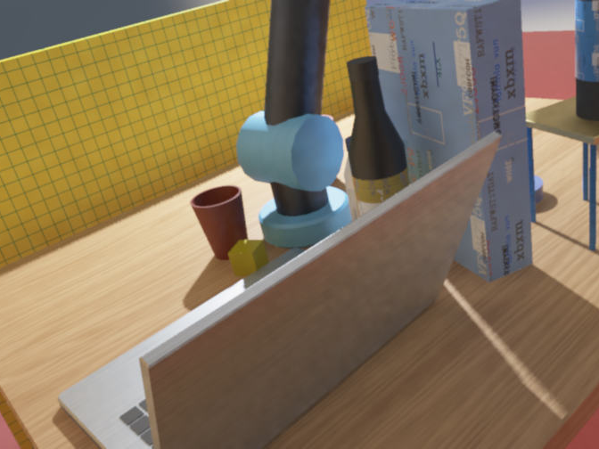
The cup at x=221, y=217 sits 73.5 cm from the camera.
Looking at the block at x=248, y=257 and the laptop at x=286, y=327, what sits nearer the lens is the laptop.
The distance separating the box at x=458, y=102 and the block at x=248, y=257 is roughly 30.3 cm.
Looking at the spot at x=503, y=1 and the spot at x=82, y=386, the one further back is the spot at x=82, y=386.
